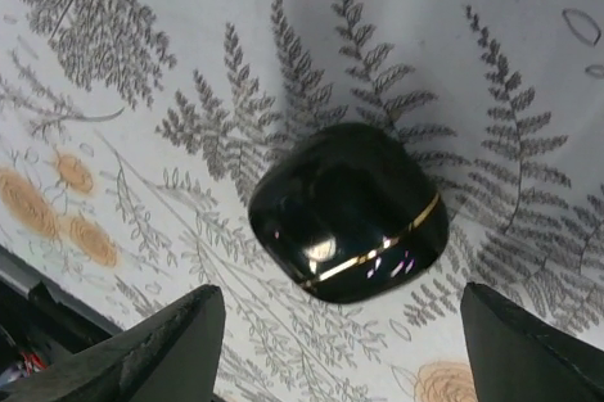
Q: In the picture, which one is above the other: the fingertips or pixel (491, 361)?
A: the fingertips
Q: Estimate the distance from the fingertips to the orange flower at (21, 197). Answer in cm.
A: 18.7 centimeters
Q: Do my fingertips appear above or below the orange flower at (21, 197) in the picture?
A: below
